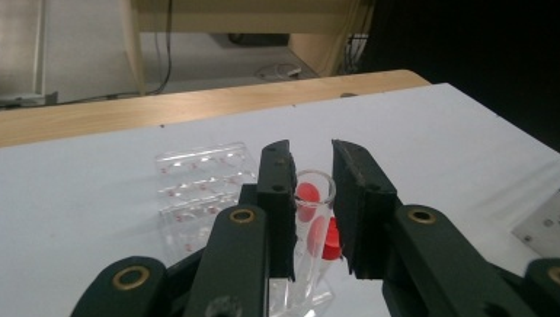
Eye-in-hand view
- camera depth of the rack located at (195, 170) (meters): 0.255
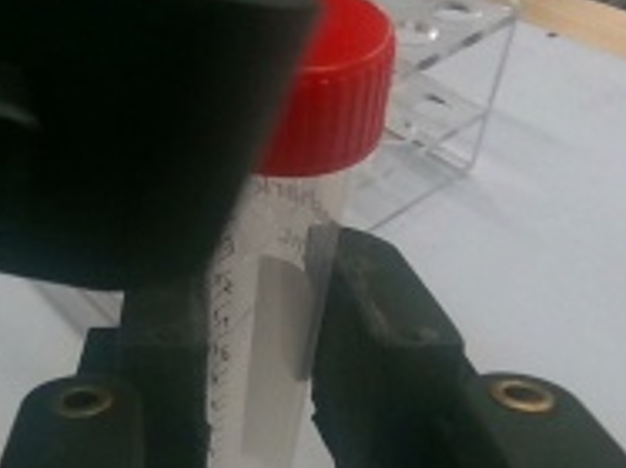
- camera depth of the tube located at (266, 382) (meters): 0.091
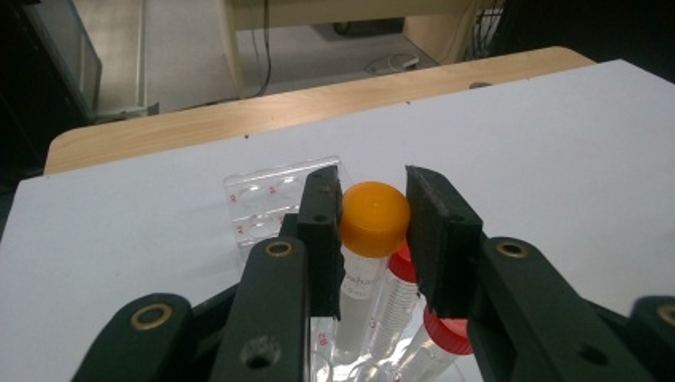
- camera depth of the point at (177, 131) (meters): 0.397
